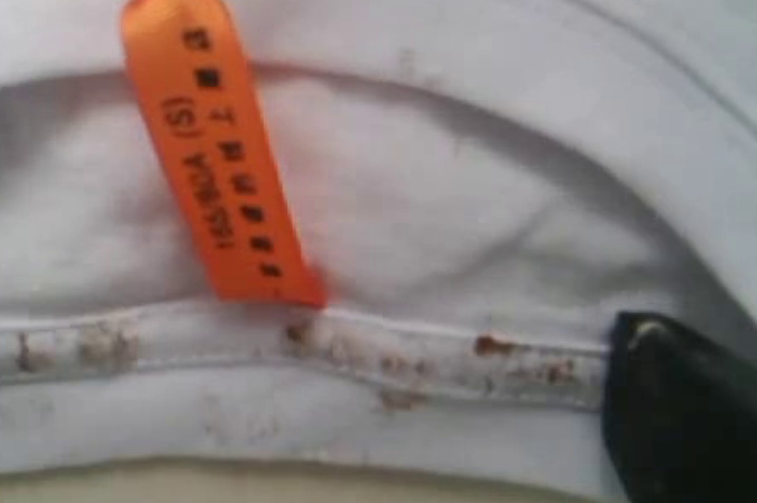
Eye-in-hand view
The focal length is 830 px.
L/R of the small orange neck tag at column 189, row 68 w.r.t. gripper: left
